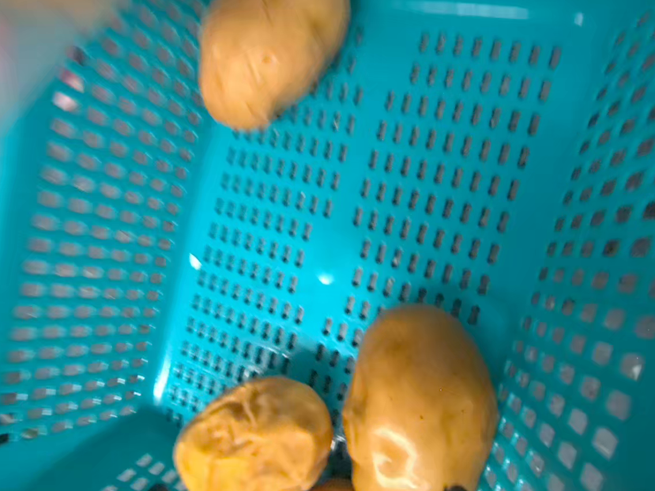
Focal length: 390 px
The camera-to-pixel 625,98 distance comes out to 6.1 inches.
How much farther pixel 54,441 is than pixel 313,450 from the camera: 1.0 inches.
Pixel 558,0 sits 7.3 inches from the camera.
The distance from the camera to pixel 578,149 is 7.1 inches.
